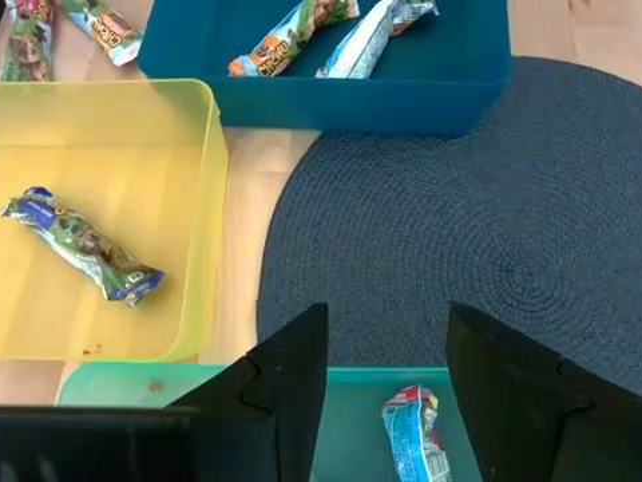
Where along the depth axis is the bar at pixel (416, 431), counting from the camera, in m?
0.237 m
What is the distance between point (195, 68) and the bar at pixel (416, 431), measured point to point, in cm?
32.7 cm
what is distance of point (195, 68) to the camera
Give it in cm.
37.1 cm
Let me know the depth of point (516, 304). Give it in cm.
29.3 cm
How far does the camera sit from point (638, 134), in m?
0.331 m
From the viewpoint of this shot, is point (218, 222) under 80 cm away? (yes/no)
yes
